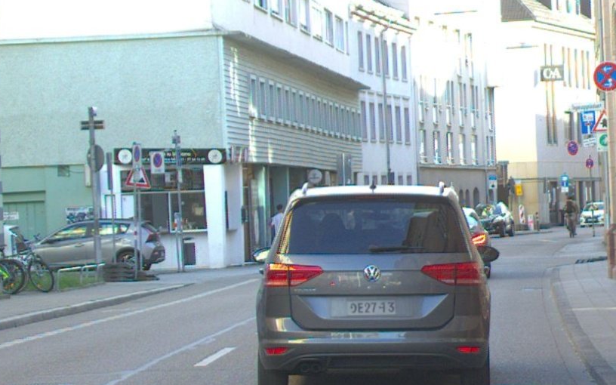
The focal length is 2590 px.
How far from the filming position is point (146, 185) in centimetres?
7070

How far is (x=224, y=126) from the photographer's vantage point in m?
70.3

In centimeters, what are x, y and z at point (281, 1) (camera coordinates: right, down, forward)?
(-79, -587, 8032)

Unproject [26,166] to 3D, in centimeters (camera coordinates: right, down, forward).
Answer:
(-612, -56, 5690)

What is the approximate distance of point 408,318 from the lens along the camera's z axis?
18570 mm

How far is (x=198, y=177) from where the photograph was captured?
68.0 m

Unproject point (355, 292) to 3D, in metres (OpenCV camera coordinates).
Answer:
(0.34, 0.72, 18.61)

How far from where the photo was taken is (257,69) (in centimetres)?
7171

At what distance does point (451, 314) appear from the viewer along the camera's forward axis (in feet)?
60.9

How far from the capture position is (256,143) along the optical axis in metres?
70.4

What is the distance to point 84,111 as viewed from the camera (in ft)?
232

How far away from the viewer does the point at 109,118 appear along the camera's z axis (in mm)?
70648
